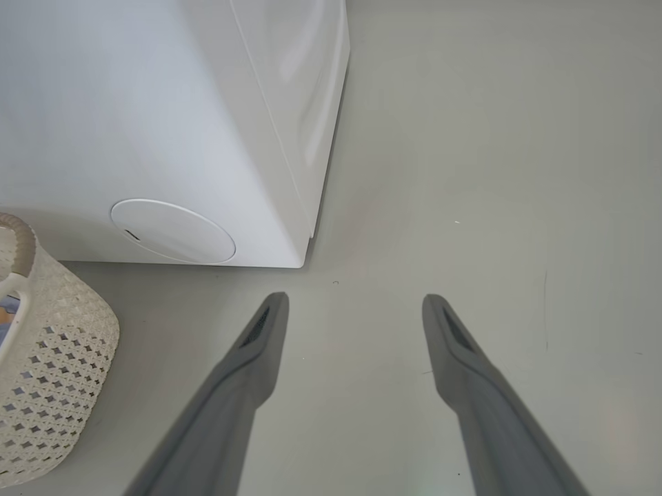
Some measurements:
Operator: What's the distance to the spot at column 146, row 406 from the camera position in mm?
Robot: 322mm
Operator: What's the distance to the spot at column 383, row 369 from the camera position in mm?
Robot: 299mm
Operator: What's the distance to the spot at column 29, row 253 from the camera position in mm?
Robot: 261mm
